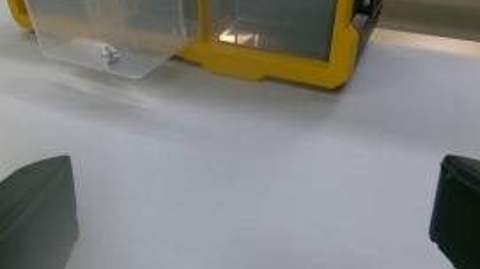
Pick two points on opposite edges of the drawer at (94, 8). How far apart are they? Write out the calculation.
Physical size ≈ 13.8 cm
Opposite edges: (27, 5), (195, 14)
Apparent size = √((195 − 27)² + (14 − 5)²) = 168 px
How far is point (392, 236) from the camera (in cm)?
20.0
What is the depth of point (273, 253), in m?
0.194
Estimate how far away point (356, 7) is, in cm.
29.1
